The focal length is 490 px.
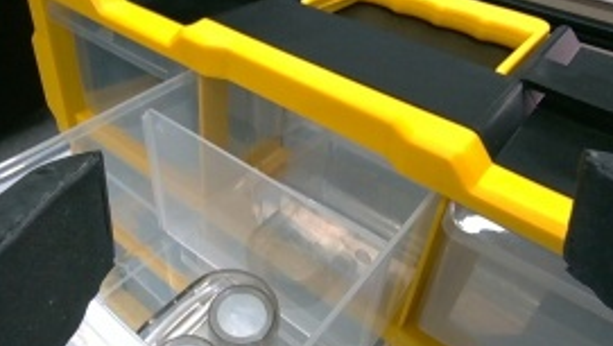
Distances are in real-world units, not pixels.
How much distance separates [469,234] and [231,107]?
0.128 m

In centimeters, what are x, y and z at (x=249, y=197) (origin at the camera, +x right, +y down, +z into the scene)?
(-2.1, 0.9, 18.4)

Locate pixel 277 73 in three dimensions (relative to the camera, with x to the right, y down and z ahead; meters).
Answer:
(-0.011, -0.038, 0.183)

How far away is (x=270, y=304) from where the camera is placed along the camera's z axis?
200 millimetres

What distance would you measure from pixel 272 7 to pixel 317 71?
0.064 metres

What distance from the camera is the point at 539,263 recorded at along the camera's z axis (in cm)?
15.1

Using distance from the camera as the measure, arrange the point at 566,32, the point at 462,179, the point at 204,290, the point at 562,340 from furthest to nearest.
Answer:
the point at 566,32 → the point at 204,290 → the point at 562,340 → the point at 462,179

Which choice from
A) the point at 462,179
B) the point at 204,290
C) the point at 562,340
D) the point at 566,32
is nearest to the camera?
the point at 462,179

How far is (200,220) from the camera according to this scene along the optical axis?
214 mm

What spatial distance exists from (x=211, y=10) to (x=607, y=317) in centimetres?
20.6

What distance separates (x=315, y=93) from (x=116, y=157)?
0.283 ft

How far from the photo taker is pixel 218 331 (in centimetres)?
19.1

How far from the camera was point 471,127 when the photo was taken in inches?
6.32

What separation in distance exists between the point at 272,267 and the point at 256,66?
0.263 feet

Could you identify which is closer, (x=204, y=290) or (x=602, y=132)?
(x=602, y=132)

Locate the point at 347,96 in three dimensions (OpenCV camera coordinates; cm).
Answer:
(1.4, -2.7, 17.0)

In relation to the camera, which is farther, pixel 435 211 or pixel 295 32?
pixel 295 32

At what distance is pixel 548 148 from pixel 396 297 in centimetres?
7.8

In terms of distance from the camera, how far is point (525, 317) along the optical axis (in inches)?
6.94

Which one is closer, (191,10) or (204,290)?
(204,290)

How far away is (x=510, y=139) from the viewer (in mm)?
170

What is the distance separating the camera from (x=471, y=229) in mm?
160

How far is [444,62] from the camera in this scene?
0.197 meters
